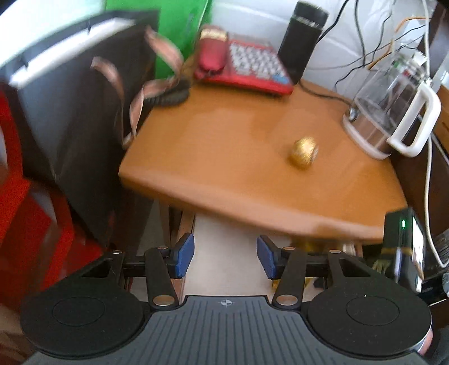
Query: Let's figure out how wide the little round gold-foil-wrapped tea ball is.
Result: 3.2 cm.
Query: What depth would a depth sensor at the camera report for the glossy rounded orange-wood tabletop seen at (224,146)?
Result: 25.5 cm.
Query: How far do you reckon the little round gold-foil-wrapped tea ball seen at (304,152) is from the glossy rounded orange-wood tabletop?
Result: 9.8 cm.
